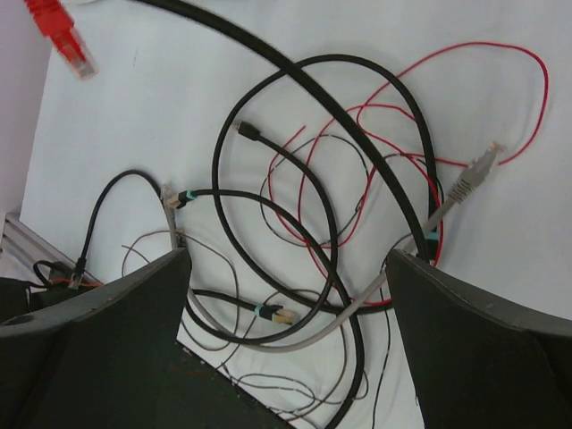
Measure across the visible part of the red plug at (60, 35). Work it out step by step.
Actual size ≈ 1.2 cm
Edges: (51, 41), (75, 27)
Size in the image = √((75 − 51)² + (41 − 27)²) = 28 px
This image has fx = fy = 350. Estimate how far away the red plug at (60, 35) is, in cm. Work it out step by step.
Depth = focal length × actual size / size in the image = 350 × 1.2 / 28 = 15.0 cm
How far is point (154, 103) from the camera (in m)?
0.44
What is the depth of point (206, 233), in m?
0.39
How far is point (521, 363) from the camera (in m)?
0.06
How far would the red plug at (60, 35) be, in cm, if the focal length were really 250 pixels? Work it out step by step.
Depth = focal length × actual size / size in the image = 250 × 1.2 / 28 = 10.7 cm
